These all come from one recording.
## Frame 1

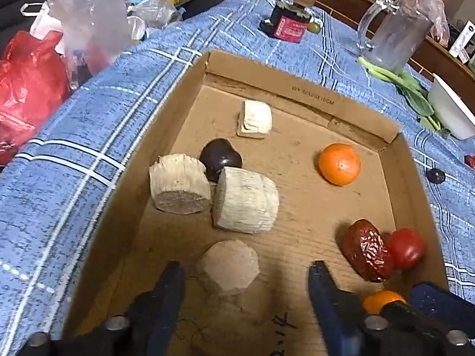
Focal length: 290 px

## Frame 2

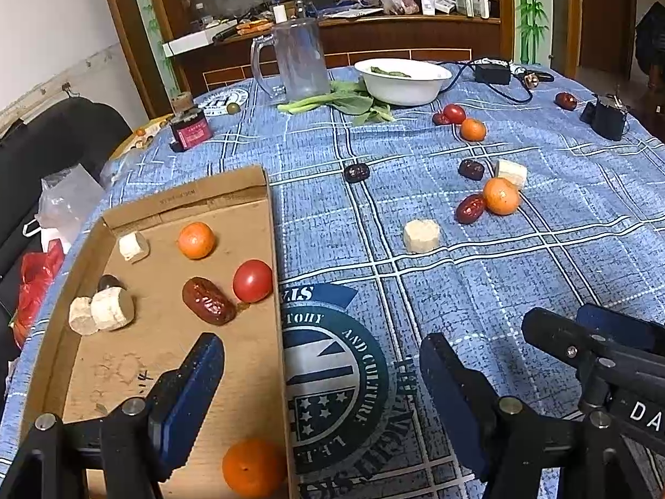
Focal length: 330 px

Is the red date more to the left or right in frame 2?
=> Left.
